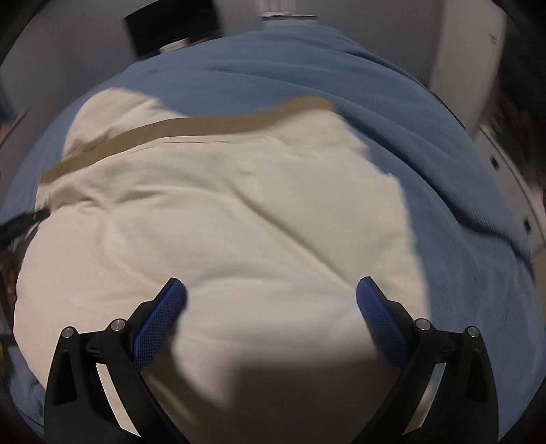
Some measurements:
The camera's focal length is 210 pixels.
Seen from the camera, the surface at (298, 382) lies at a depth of 8.4 cm.
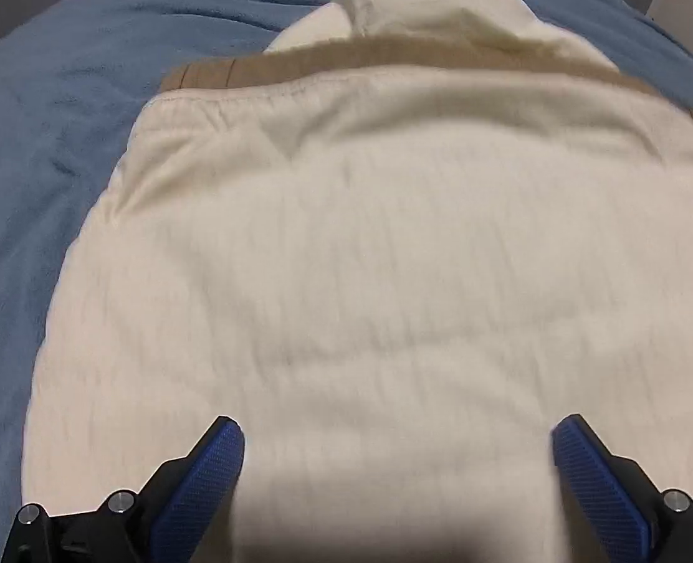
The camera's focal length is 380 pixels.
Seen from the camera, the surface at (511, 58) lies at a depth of 17.1 cm.
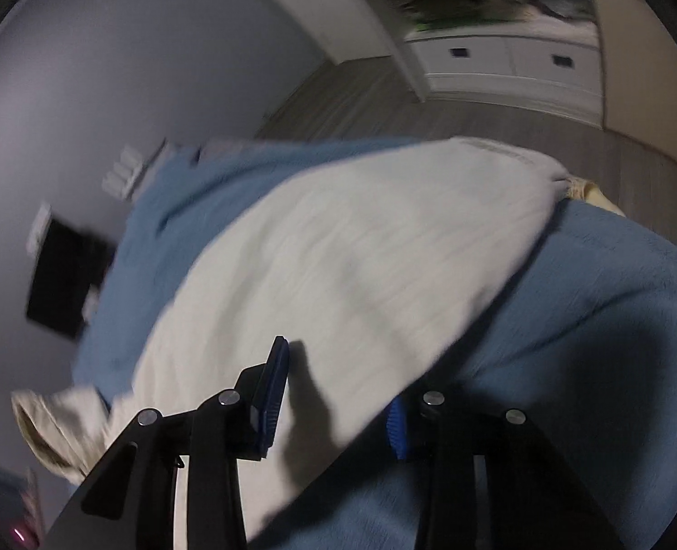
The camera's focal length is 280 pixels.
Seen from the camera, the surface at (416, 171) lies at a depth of 12.8 cm.
